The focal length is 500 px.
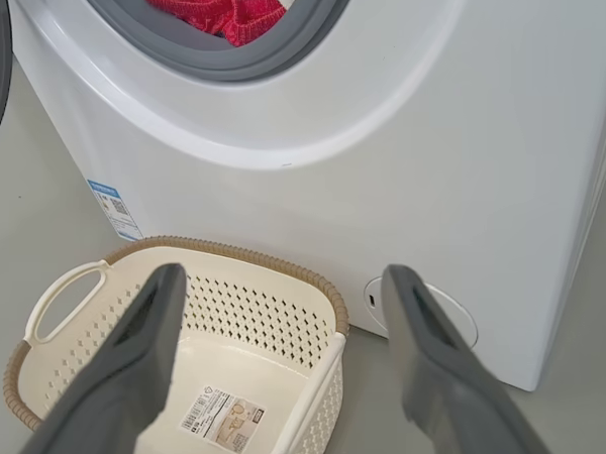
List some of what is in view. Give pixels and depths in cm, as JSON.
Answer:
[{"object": "washing machine", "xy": [429, 87], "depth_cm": 31.7}, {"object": "cream basket", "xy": [319, 291], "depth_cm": 45.2}]

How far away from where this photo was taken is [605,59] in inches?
10.18

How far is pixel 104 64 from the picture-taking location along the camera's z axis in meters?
0.51

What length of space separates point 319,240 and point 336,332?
104 mm

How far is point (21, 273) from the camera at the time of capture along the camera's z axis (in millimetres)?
764

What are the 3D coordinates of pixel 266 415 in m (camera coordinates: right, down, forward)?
(-0.040, 0.197, 0.513)

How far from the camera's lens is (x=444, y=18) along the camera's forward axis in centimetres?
29.2

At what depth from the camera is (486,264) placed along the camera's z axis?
38.8cm

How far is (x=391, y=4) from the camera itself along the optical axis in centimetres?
31.4

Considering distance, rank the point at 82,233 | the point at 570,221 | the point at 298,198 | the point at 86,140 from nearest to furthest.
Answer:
1. the point at 570,221
2. the point at 298,198
3. the point at 86,140
4. the point at 82,233

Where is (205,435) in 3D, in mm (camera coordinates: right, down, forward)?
(-103, 217, 505)

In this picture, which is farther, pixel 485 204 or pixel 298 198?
pixel 298 198

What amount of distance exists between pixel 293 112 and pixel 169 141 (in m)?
0.16

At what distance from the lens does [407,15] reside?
312 millimetres

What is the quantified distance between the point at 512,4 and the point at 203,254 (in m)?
0.37

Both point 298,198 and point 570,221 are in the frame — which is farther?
point 298,198

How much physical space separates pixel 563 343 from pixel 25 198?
932mm

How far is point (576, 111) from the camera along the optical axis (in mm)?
282
